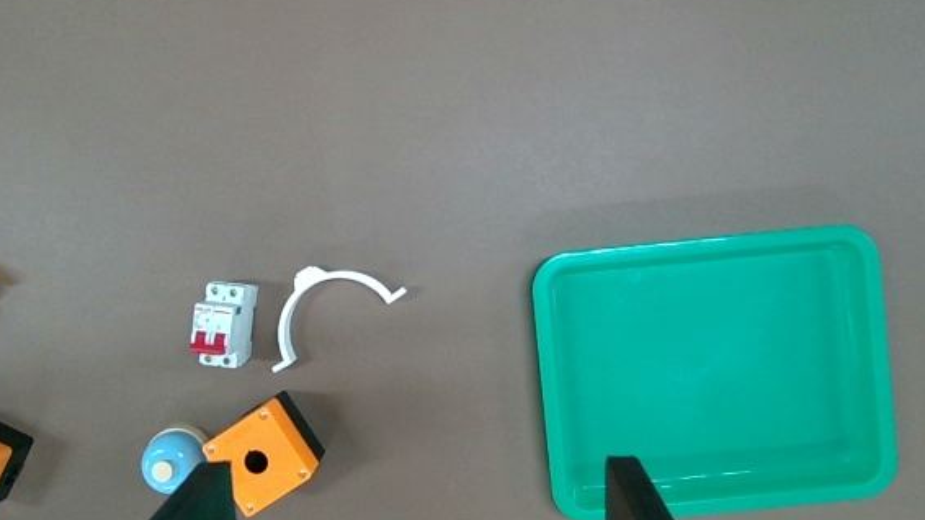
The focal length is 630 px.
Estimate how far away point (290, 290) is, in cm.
62.9
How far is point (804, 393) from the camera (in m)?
0.620
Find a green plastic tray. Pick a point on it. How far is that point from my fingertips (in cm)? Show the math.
Where the fingertips would meet: at (420, 470), depth ≈ 16.4 cm
Green plastic tray: at (724, 360), depth ≈ 62.1 cm
Forward = object depth − fingertip depth = 62.1 − 16.4 = 45.7 cm
Right of the fingertips ≈ 27.0 cm
Down from the fingertips ≈ 5.9 cm
Straight-line distance = √(forward² + right² + down²) = √(45.7² + 27.0² + 5.9²) = 53.4 cm
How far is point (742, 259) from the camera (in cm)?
61.8
